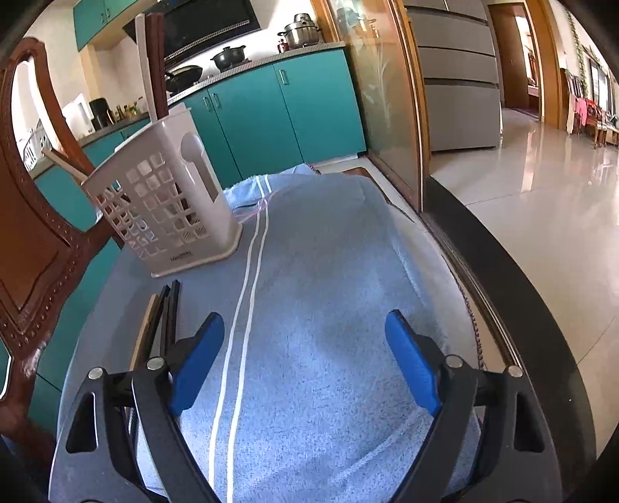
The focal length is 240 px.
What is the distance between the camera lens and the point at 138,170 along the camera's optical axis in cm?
16.0

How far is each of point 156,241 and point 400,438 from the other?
0.26 metres

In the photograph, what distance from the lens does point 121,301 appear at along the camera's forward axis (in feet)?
0.74

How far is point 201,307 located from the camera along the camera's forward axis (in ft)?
0.62

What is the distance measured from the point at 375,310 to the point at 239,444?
0.370ft

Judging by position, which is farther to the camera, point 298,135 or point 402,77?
point 298,135

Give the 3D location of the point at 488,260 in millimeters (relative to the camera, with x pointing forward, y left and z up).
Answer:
(631, -607, -30)

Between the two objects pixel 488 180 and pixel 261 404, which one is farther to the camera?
pixel 488 180

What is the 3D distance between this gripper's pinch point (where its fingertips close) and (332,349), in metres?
0.02

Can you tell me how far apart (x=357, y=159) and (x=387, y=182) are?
15.77 inches

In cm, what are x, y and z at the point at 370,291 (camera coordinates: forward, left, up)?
(14.8, -4.0, -2.5)

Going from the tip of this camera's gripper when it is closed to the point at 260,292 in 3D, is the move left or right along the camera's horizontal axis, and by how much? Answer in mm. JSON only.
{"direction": "left", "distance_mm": 37}

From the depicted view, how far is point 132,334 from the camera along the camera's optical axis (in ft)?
0.59

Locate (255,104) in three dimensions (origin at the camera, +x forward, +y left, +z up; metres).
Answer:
(1.199, 0.302, 0.871)

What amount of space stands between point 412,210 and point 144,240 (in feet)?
3.16

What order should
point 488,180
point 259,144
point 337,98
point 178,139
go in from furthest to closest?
1. point 259,144
2. point 337,98
3. point 488,180
4. point 178,139

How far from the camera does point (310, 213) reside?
0.742ft

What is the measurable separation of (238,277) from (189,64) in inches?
78.12

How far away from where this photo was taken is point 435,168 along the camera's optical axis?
116.3 cm

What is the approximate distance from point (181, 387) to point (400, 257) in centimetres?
15.1

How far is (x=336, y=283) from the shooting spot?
0.16 metres

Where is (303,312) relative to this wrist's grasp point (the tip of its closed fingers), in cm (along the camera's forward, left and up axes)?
(2.5, 0.3, -0.3)

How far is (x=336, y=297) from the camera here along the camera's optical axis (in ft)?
0.51

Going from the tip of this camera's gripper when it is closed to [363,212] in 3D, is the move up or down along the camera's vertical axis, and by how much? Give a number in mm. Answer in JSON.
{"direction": "up", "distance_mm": 71}

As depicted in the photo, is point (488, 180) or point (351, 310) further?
point (488, 180)

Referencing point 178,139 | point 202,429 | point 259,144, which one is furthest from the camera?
point 259,144

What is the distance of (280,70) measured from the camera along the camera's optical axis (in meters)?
1.08
